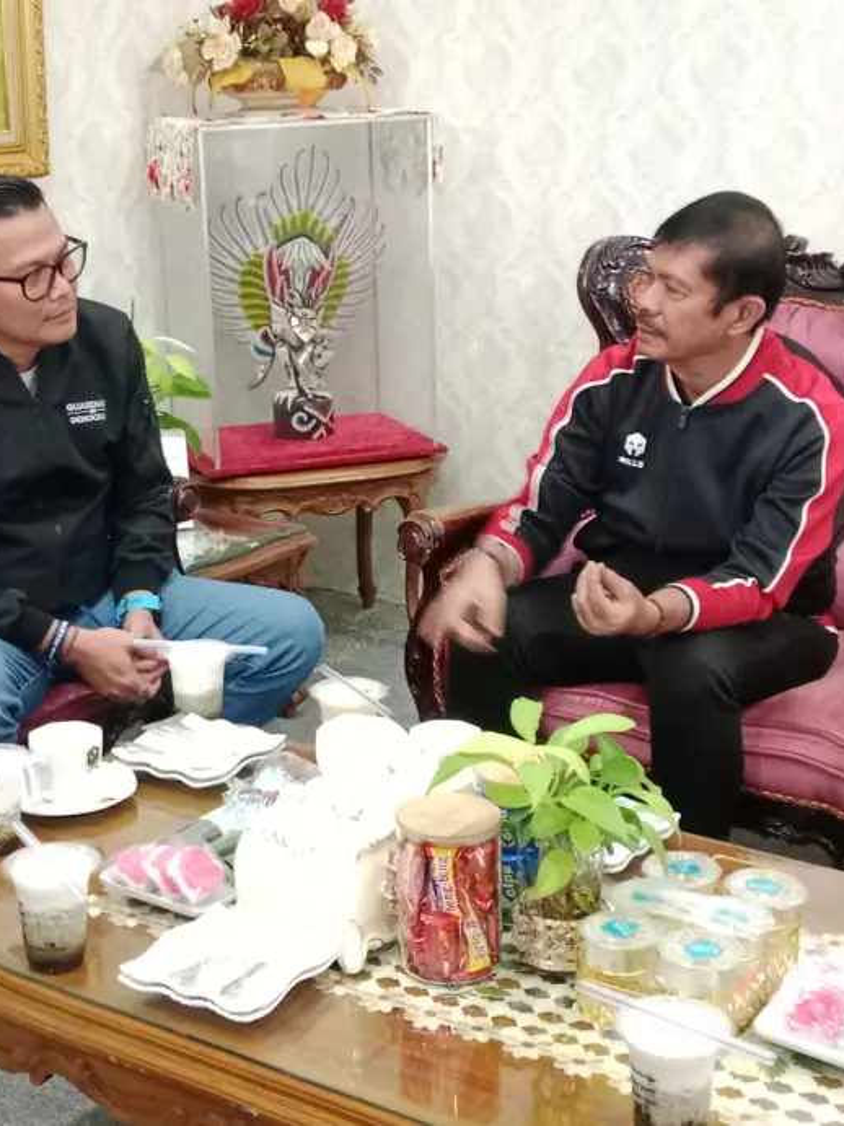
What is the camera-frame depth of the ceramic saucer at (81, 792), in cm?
191.2
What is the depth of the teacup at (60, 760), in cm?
191.3
